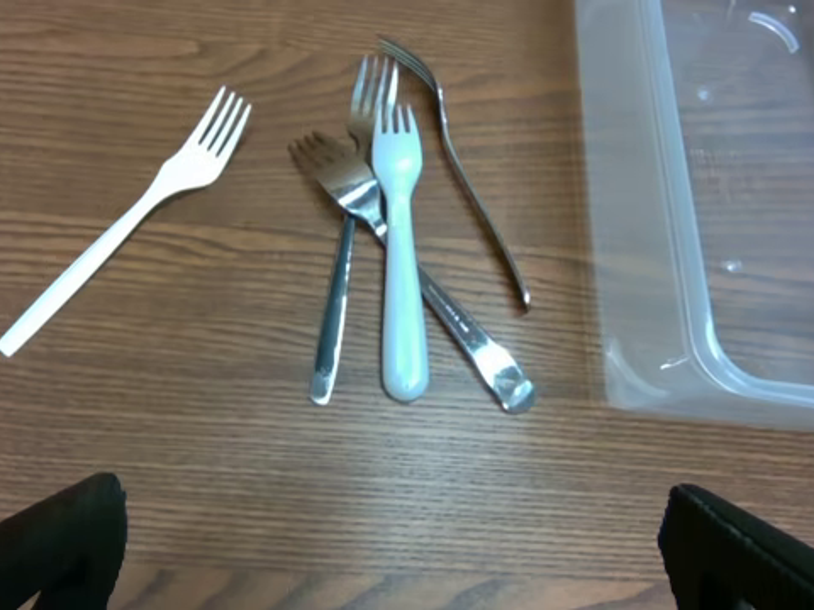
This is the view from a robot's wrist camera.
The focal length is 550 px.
**Question:** Suppose the pale plastic fork located at (x=399, y=255) is pushed on its right side, camera view. Does it slide toward the white plastic fork located at (x=124, y=221)?
[1] no
[2] yes
**Answer:** 2

**Question:** If the pale plastic fork located at (x=399, y=255) were pulled directly toward the white plastic fork located at (x=124, y=221), would it move to the left or right in the image?
[1] right
[2] left
**Answer:** 2

